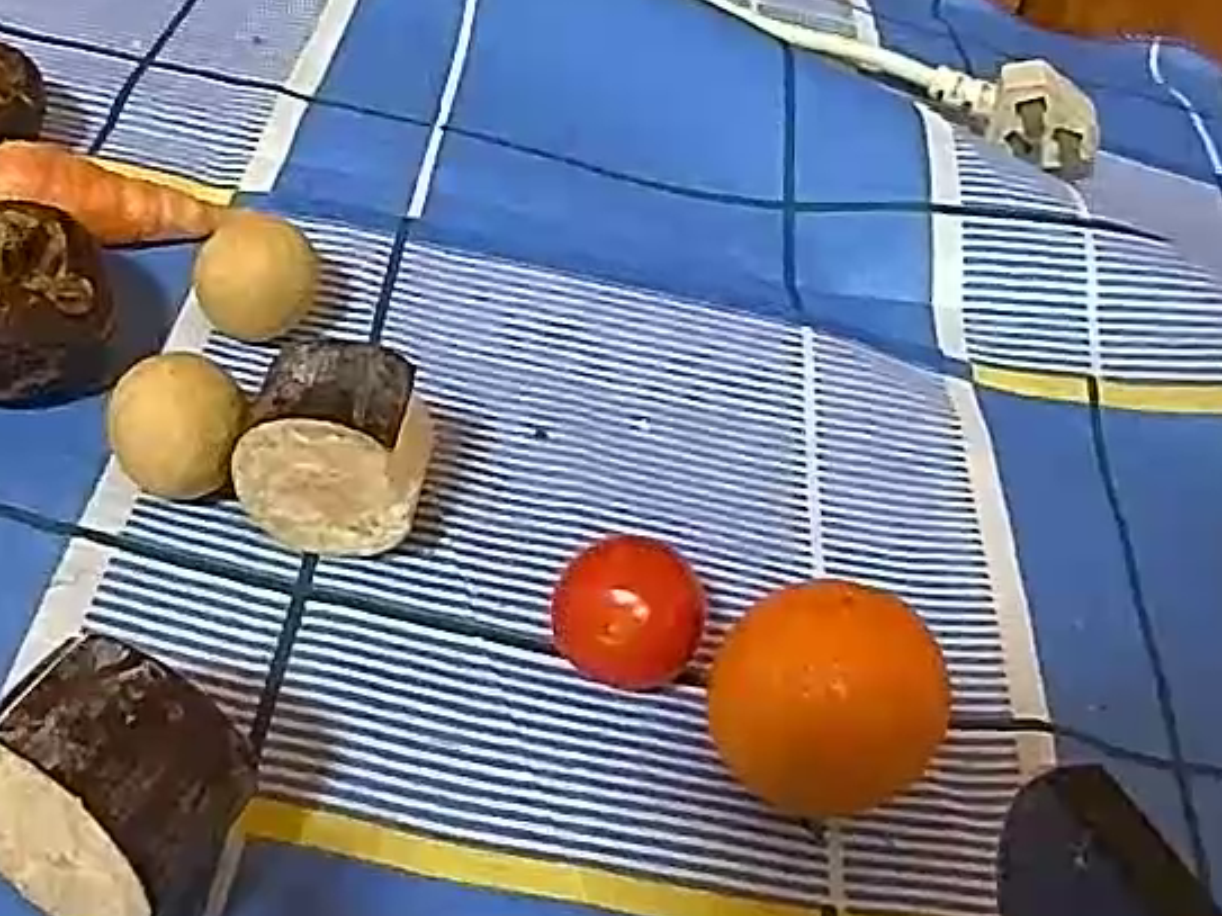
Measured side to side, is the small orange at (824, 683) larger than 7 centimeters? no
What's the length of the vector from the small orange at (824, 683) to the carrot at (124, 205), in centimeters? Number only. 17.9
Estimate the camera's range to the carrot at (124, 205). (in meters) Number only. 0.296
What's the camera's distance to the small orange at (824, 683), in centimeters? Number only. 19.9
